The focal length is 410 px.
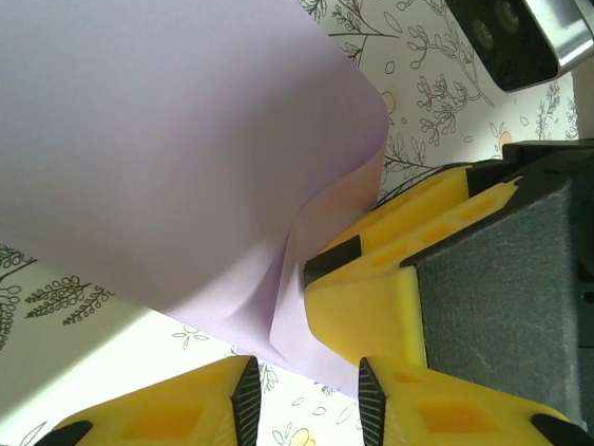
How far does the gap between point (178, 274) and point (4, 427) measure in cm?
5.2

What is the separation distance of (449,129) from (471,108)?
0.020 metres

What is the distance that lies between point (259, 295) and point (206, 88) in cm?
6.5

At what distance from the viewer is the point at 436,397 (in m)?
0.069

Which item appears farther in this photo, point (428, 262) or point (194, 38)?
point (194, 38)

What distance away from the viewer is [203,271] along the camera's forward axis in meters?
0.121

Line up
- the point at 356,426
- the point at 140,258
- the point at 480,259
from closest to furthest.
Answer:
the point at 480,259
the point at 140,258
the point at 356,426

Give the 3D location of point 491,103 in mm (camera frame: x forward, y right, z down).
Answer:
(206, 98, -61)

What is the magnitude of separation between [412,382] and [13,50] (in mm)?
108

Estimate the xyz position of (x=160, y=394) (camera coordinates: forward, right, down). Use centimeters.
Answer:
(7.2, -2.4, 3.0)

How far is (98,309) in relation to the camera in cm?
10.5

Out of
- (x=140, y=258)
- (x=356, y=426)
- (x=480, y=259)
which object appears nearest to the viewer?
(x=480, y=259)

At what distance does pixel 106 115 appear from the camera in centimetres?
10.2

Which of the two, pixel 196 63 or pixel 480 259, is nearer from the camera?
pixel 480 259

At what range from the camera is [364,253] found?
0.435ft

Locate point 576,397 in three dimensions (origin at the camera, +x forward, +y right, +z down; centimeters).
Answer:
(9.6, 6.7, 4.2)

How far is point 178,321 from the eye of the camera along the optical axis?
11.8 cm

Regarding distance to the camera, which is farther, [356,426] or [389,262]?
[356,426]

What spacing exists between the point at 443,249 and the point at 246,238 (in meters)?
0.062

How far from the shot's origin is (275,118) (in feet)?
0.432

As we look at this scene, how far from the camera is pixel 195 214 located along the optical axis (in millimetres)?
118

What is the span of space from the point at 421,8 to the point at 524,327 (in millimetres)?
136

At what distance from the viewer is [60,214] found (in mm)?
98
